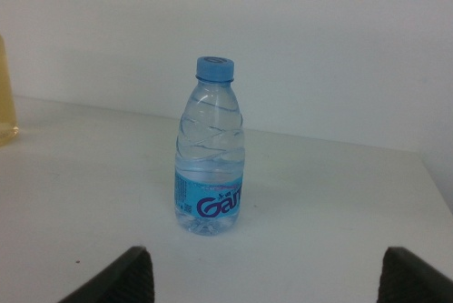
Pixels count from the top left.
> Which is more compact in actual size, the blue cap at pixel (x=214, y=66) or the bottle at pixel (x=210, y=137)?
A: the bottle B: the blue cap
B
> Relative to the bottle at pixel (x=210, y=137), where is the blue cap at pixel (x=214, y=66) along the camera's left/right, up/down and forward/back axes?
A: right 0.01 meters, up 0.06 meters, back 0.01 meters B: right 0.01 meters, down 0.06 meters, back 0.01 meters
A
